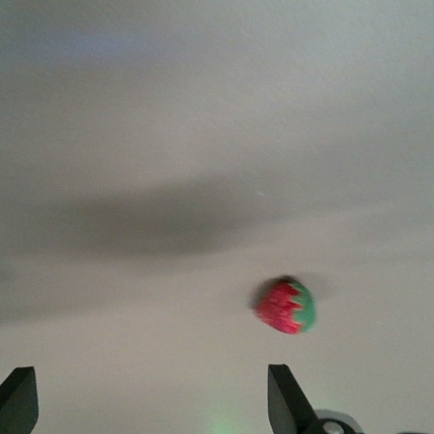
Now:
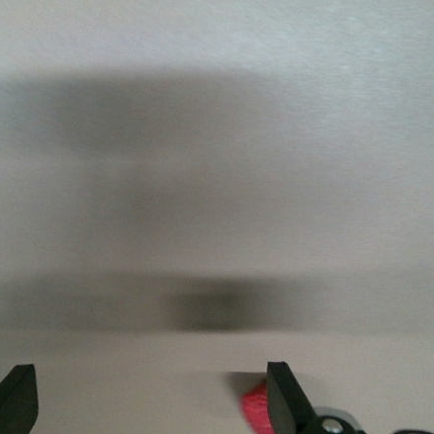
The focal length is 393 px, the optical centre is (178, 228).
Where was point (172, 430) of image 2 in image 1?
[432, 185]
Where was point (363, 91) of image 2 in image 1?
out of view
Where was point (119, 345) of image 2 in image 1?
[409, 75]
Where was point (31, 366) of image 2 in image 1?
on the gripper
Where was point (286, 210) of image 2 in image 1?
out of view
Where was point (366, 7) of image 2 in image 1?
out of view
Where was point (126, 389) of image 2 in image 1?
[396, 141]
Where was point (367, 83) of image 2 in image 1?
out of view
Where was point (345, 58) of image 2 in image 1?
out of view
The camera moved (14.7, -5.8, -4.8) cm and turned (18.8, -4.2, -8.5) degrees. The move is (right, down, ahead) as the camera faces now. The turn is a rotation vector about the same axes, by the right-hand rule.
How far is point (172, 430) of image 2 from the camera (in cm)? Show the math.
Match in image 1: (432, 185)
Lens distortion: small
Without the rotation = (432, 185) rotated by (-18.8, 4.2, 8.5) degrees = (479, 361)
Disparity in x = 479 - 172 = 307 px
Pixels from centre = 479 - 178 = 301 px
Depth = (focal length * move right - pixels from centre * move ahead) / disparity = (393 * 14.7 - 301 * (-4.8)) / 307 = (5777.1 - (-1444.8)) / 307 = 7221.9 / 307 = 23.5 cm
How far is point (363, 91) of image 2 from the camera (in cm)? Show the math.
Match in image 1: out of view, so can't triangulate
Depth by eye ~ 15.9 cm
